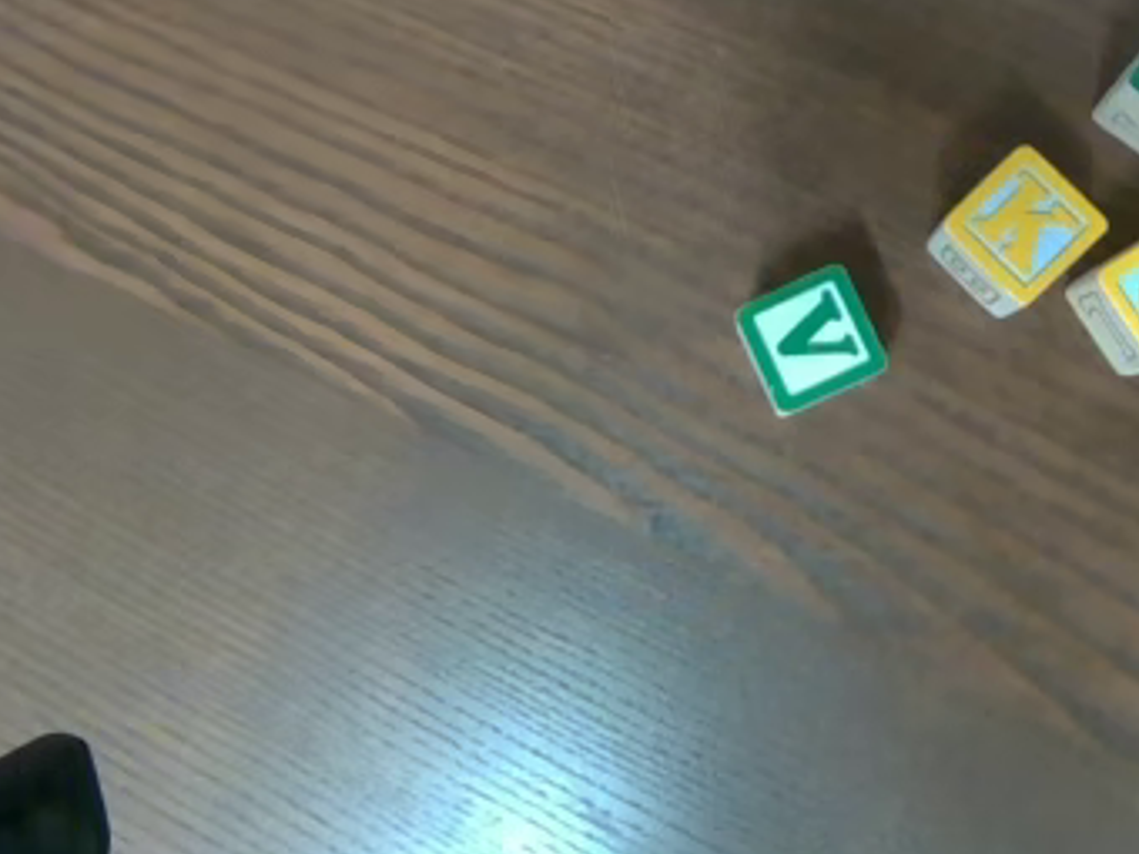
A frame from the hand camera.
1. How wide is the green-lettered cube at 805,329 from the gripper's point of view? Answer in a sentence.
The green-lettered cube at 805,329 is approximately 0.031 meters in width.
